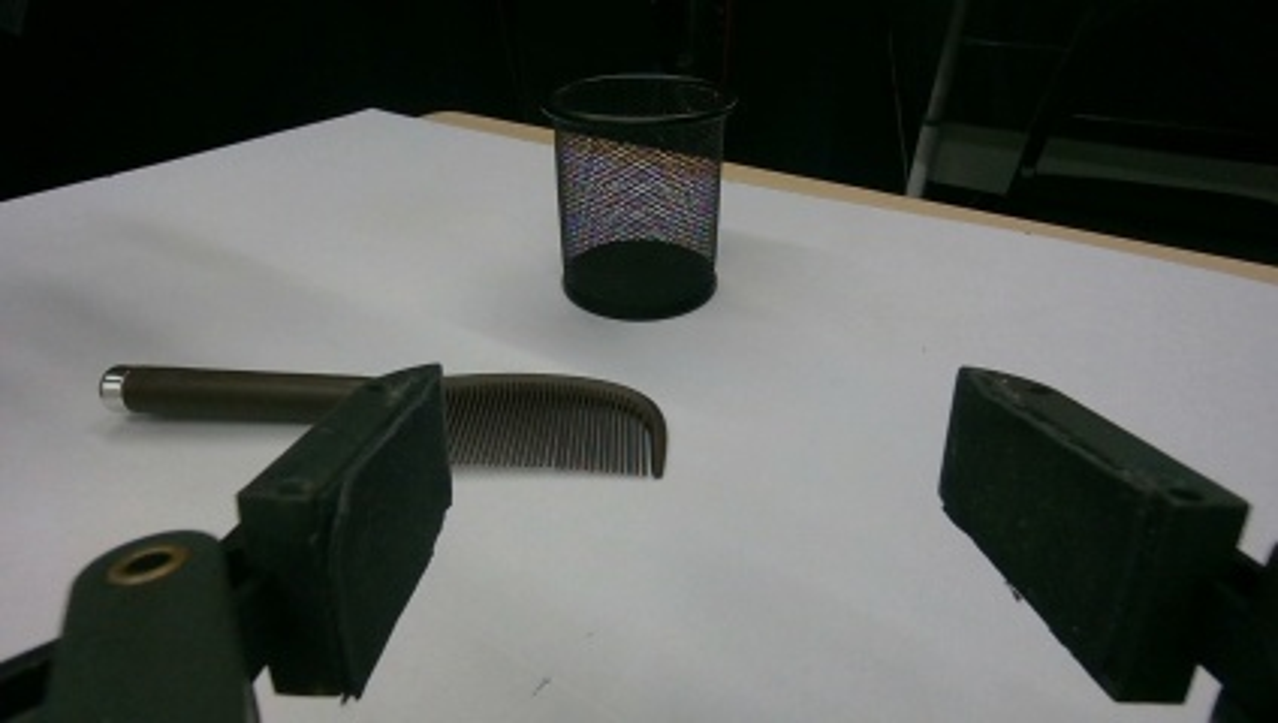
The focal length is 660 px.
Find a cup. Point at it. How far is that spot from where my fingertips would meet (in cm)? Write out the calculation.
Where the fingertips would meet: at (689, 398), depth ≈ 11.2 cm
Cup: at (637, 122), depth ≈ 26.5 cm
Forward = object depth - fingertip depth = 26.5 - 11.2 = 15.3 cm
Right of the fingertips ≈ -0.9 cm
Down from the fingertips ≈ -10.3 cm
Distance = sqrt(forward^2 + right^2 + down^2) = sqrt(15.3^2 + (-0.9)^2 + (-10.3)^2) = 18.5 cm
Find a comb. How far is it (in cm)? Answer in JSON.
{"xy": [525, 420], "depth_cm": 25.6}
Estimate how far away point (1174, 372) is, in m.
0.29
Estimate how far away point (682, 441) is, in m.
0.25
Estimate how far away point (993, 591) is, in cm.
19.6
